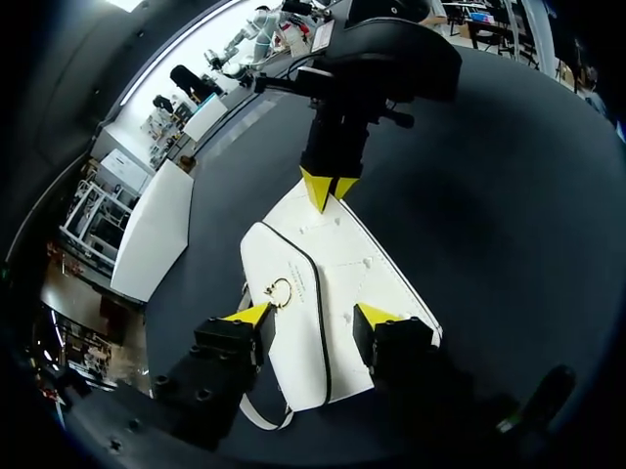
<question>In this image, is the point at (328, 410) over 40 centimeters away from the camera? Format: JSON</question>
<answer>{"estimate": false}</answer>
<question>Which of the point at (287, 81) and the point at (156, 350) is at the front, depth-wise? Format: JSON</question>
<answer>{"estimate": "point at (287, 81)"}</answer>
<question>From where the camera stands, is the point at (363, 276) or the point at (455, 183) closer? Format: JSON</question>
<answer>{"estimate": "point at (363, 276)"}</answer>
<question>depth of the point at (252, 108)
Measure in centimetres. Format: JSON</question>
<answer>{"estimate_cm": 79.1}</answer>
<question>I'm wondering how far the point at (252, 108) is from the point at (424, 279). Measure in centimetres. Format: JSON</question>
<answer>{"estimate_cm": 94.6}</answer>
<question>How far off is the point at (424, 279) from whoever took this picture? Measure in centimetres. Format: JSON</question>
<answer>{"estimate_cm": 17.1}</answer>
